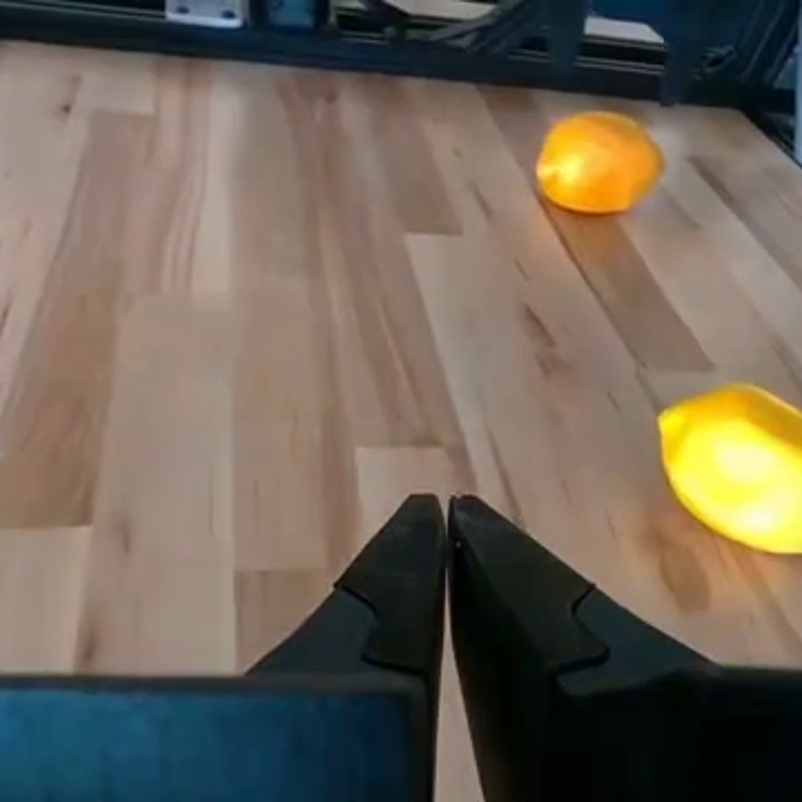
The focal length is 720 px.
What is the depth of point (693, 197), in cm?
45.4
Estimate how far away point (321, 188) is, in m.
0.39
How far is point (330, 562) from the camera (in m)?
0.23
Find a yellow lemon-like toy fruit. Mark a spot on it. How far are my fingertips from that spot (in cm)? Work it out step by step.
Where the fingertips would meet: at (450, 533), depth ≈ 11.0 cm
Yellow lemon-like toy fruit: at (598, 163), depth ≈ 39.1 cm
Forward = object depth − fingertip depth = 39.1 − 11.0 = 28.1 cm
Right of the fingertips ≈ 10.7 cm
Down from the fingertips ≈ -15.1 cm
Distance = √(forward² + right² + down²) = √(28.1² + 10.7² + (-15.1)²) = 33.6 cm
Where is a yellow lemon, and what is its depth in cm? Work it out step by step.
Location: (758, 466)
Edges: (720, 533), (793, 408)
Span in pixels = √((793 − 720)² + (533 − 408)²) = 145 px
Real span ≈ 5.0 cm
Depth = focal length × real span / span in pixels = 720 × 5.0 / 145 = 24.8 cm
